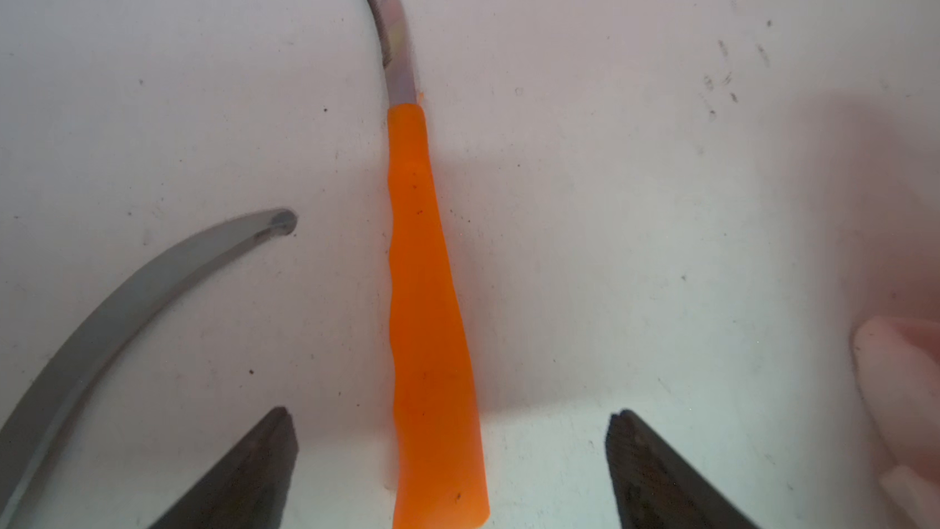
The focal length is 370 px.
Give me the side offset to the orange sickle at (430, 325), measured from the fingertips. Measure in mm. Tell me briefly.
About 6 millimetres to the left.
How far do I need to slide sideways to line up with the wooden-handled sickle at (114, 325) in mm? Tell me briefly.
Looks like 117 millimetres to the left.
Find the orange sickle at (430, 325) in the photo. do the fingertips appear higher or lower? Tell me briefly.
The fingertips are lower in the photo.
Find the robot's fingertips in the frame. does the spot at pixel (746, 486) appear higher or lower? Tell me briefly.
The spot at pixel (746, 486) is lower in the frame.
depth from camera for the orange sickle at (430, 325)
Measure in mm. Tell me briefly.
Somewhere near 129 millimetres.
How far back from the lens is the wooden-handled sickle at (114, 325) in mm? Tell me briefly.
Maybe 130 millimetres.
